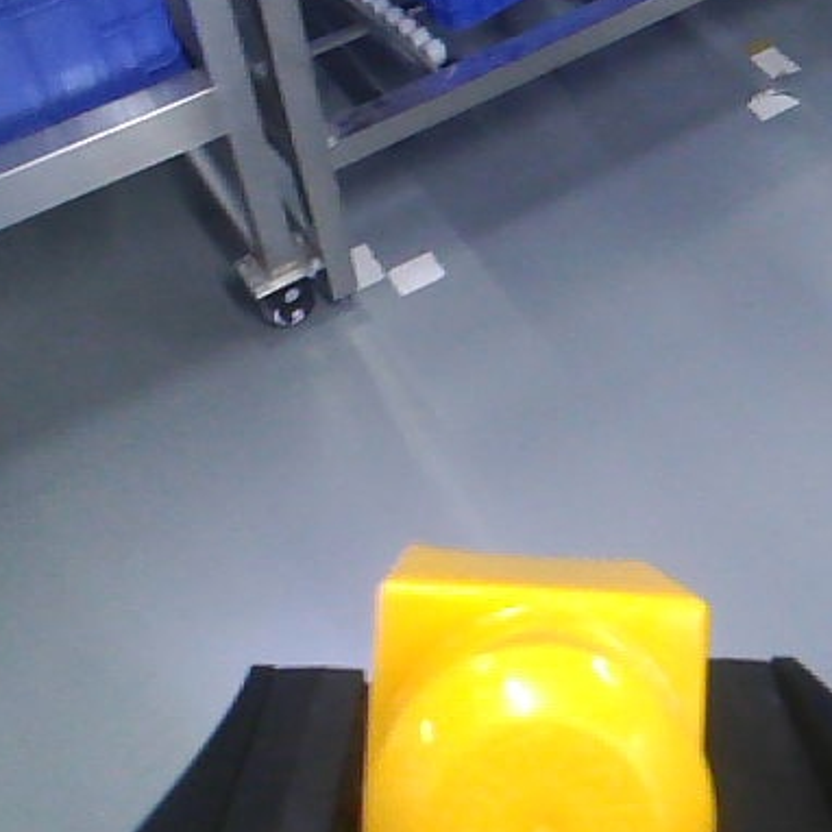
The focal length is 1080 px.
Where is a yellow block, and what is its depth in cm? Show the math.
Location: (539, 822)
Edge pixels: (364, 778), (710, 794)
Span in the image = √((710 - 364)² + (794 - 778)²) = 346 px
True span ≈ 3.0 cm
Depth = focal length × true span / span in the image = 1080 × 3.0 / 346 = 9.4 cm
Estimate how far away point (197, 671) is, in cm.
115.8
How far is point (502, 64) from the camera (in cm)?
124.5
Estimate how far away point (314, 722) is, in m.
0.110
